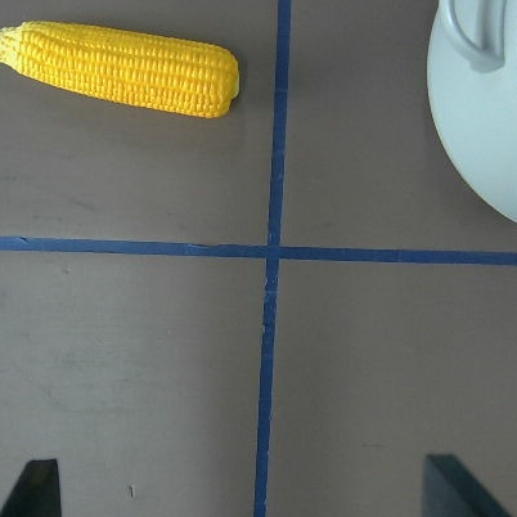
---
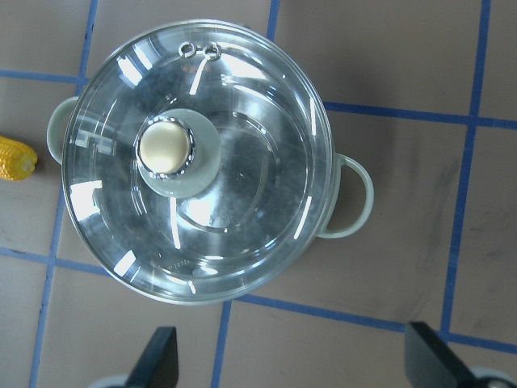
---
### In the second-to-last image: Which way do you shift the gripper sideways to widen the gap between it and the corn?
Right

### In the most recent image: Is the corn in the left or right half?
Left

